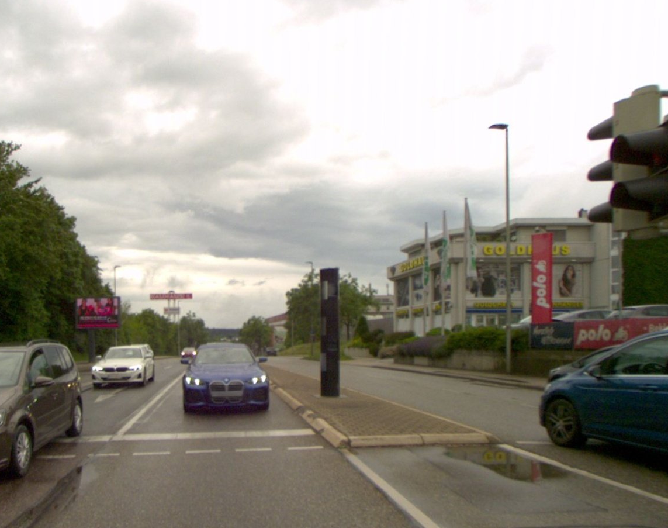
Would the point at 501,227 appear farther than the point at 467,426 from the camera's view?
Yes

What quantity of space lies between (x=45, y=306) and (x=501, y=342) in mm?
37341

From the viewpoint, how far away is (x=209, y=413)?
1123 centimetres

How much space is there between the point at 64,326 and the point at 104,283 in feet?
35.9

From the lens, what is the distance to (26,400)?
5.76 metres

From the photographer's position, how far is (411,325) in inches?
2505

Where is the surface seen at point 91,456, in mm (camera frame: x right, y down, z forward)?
(-3462, 2736, 6826)

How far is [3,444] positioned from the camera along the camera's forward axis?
4.90 m

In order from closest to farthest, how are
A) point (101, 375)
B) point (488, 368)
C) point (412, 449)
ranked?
point (412, 449)
point (101, 375)
point (488, 368)

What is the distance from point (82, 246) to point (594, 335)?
165ft

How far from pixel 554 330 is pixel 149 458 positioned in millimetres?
18401

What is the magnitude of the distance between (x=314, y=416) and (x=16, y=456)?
612 cm

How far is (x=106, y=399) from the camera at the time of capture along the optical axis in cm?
1389

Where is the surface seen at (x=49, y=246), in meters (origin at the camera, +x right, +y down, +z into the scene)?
(-19.74, -1.49, 34.38)

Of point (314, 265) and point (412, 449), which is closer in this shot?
point (412, 449)

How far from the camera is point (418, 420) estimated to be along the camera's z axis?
991cm

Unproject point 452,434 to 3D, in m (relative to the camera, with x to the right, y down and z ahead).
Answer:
(1.76, 2.65, 8.54)

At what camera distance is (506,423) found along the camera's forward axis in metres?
10.9

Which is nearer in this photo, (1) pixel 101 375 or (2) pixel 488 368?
(1) pixel 101 375

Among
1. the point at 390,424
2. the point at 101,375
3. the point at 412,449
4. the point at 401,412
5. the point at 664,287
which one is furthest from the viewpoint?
the point at 664,287

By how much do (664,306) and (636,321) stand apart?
40664 mm

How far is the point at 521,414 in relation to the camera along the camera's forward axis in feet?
40.3

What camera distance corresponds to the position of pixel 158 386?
1796 centimetres
